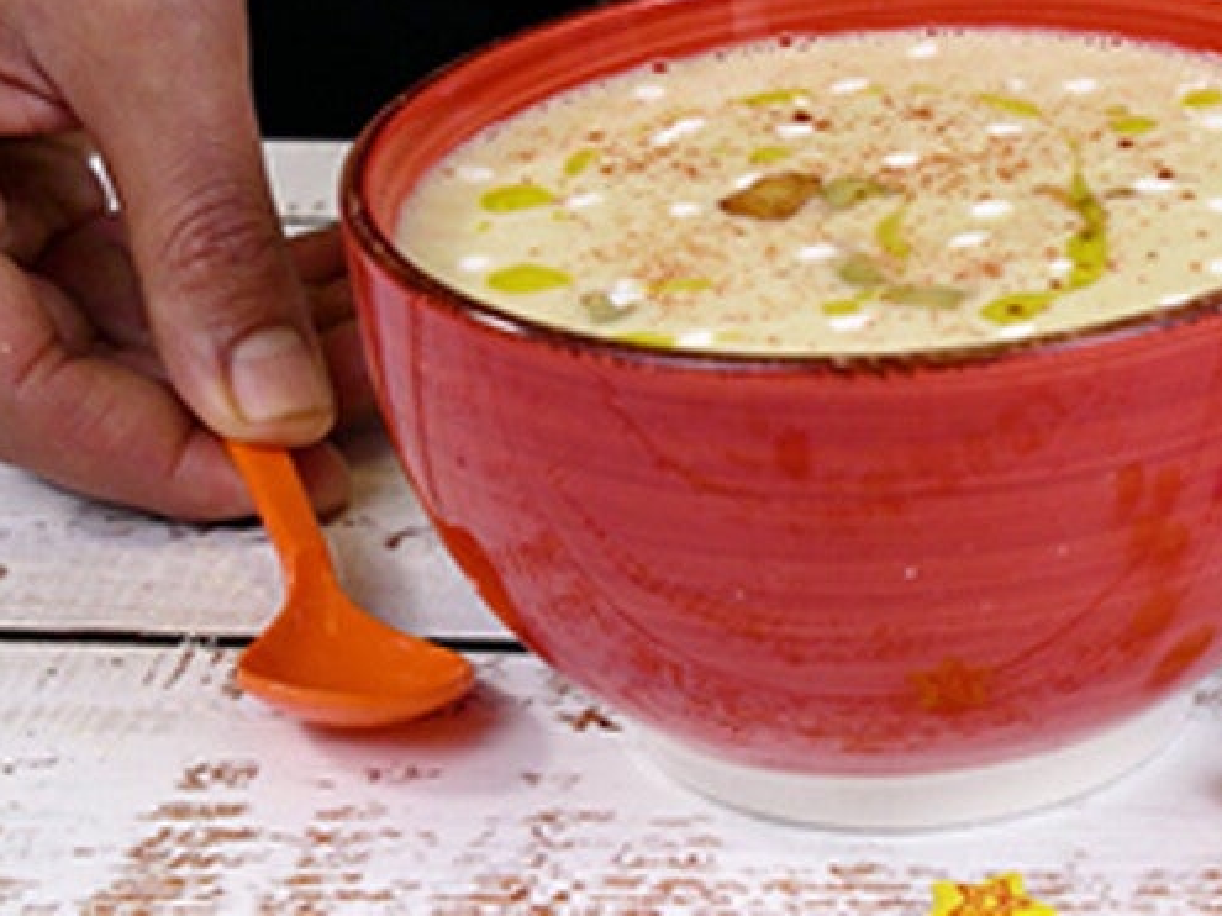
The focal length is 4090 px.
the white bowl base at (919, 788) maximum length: 69 millimetres
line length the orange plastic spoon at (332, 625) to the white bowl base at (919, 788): 104 millimetres
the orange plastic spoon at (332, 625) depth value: 603 millimetres
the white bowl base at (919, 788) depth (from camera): 544 millimetres
